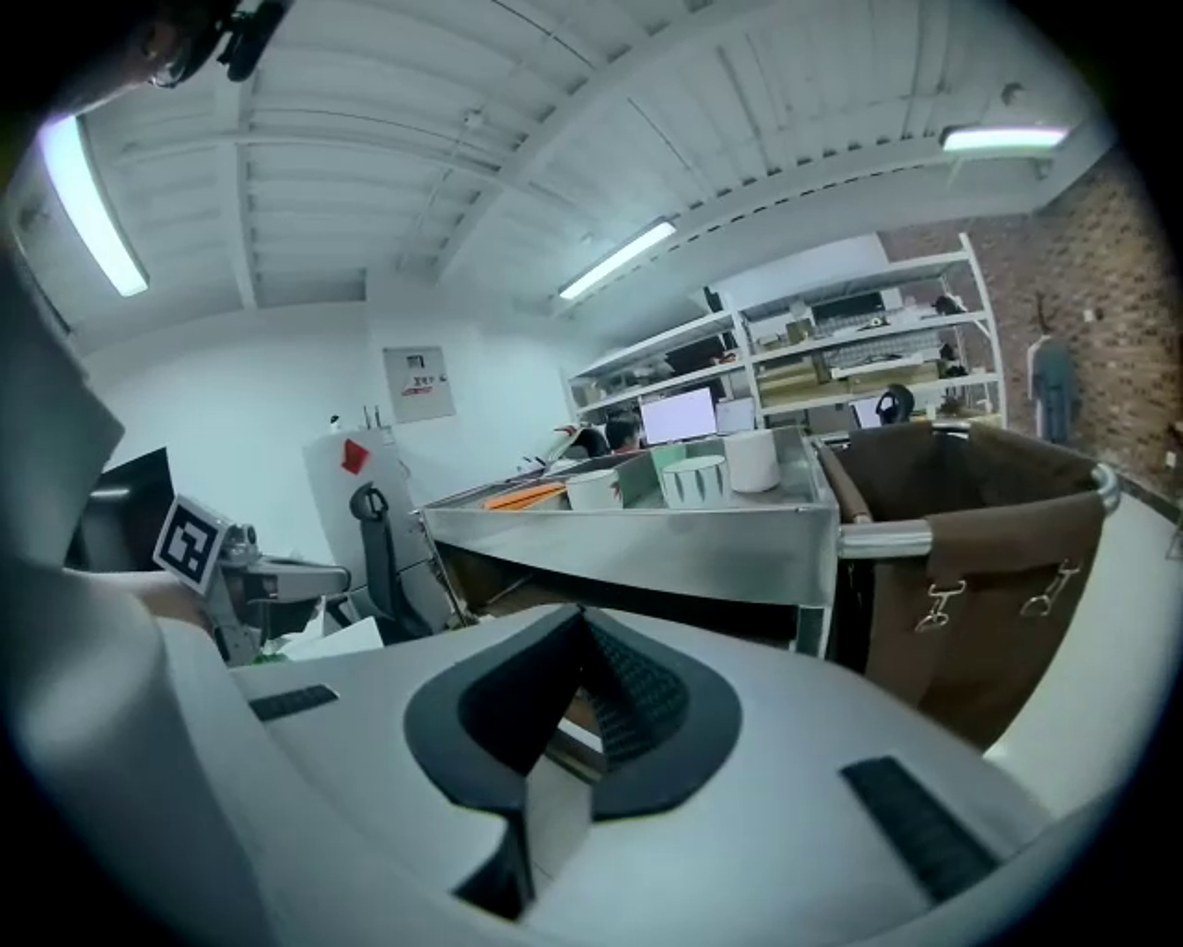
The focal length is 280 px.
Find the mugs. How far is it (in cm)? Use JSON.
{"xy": [597, 491], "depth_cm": 37.3}
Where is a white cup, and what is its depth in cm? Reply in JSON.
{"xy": [753, 459], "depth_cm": 39.9}
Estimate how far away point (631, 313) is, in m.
3.063
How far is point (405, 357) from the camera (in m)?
1.780
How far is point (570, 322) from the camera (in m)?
3.336
